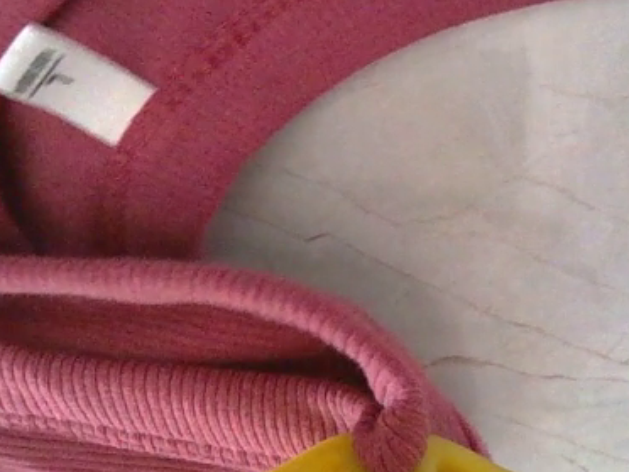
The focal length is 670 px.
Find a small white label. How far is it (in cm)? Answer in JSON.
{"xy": [51, 71], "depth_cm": 9.3}
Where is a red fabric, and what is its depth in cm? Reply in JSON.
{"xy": [39, 357], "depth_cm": 10.3}
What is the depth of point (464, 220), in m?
0.117
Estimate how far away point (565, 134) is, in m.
0.111
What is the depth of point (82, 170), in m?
0.105
